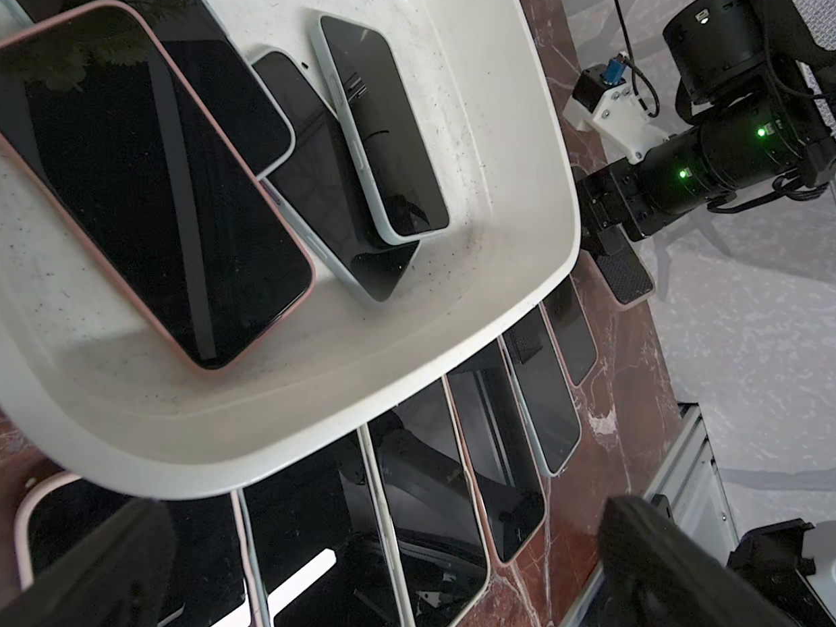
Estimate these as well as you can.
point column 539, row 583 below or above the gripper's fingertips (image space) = below
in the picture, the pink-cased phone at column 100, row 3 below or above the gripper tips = above
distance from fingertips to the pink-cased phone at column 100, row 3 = 21.5 centimeters
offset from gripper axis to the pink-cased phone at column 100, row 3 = 11.9 centimeters to the left, then 9.4 centimeters up
